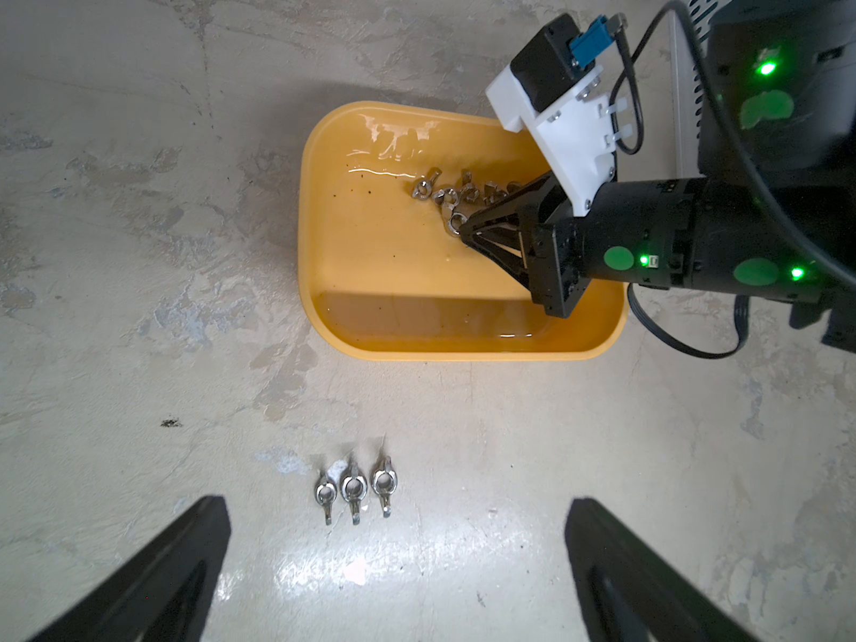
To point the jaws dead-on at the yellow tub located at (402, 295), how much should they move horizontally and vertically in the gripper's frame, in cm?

left: 0.1 centimetres and down: 3.3 centimetres

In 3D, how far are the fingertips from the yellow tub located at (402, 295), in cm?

20.8 centimetres

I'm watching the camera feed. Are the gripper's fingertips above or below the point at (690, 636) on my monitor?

above

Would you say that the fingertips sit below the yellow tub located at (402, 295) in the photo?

yes

